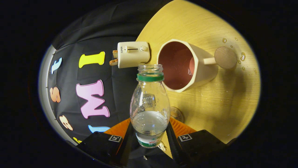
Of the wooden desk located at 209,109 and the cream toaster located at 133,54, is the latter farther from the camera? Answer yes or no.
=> Yes.
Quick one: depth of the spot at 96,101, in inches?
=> It's 20.2 in away.
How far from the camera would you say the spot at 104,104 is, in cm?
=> Depth: 53.5 cm.
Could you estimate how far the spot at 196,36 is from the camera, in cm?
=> Looks like 12.3 cm.
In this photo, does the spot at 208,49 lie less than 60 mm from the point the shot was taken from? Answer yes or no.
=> No.
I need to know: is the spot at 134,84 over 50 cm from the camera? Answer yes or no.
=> Yes.
